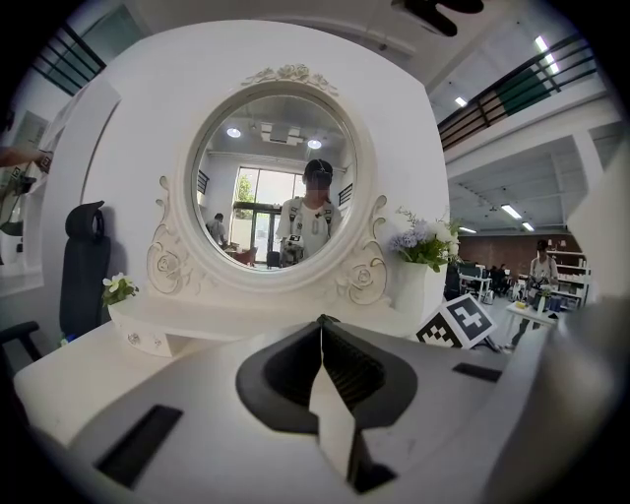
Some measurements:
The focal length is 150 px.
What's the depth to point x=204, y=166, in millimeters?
321 mm
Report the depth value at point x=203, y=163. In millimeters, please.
319 mm
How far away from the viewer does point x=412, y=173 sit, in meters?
0.435 m
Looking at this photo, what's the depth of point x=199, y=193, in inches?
12.6 in
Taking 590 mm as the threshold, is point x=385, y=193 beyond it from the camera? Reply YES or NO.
NO
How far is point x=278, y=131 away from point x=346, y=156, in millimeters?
217 mm
